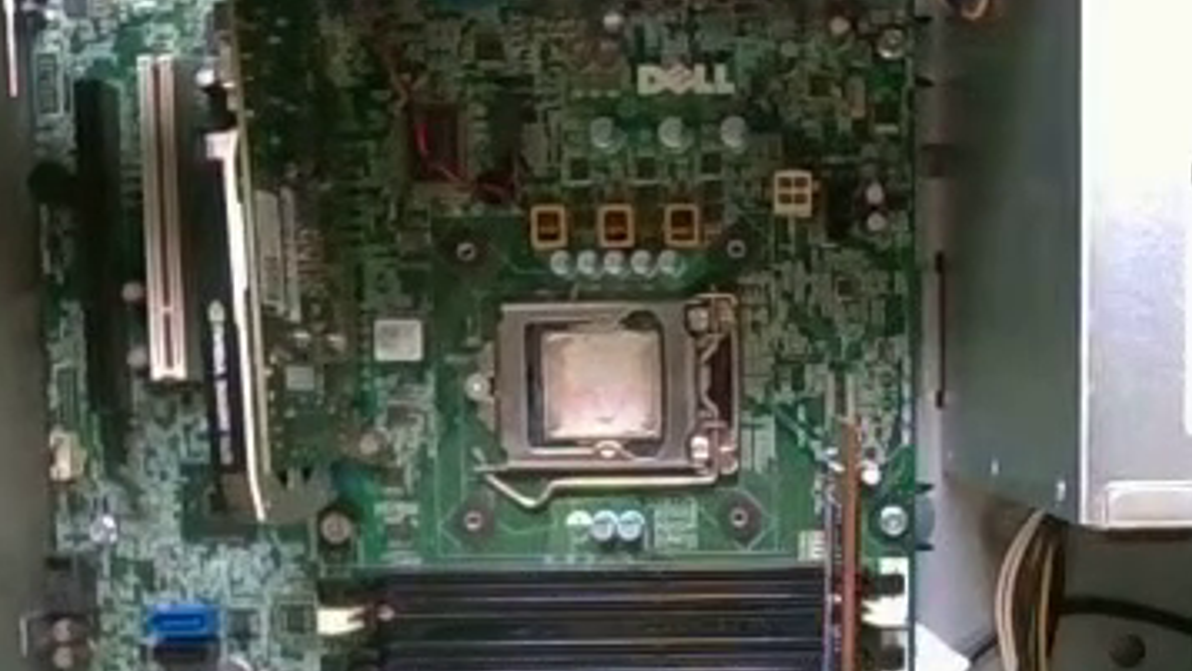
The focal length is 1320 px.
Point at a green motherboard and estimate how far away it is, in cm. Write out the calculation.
Pixel: (559, 315)
Edge pixels: (49, 329), (917, 317)
Size in the image = sqrt((917 - 49)**2 + (329 - 317)**2) = 868 px
Physical size ~ 24.4 cm
Distance = focal length * physical size / size in the image = 1320 * 24.4 / 868 = 37.1 cm
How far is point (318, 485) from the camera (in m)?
0.345
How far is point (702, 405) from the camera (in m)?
0.369
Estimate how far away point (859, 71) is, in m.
0.363
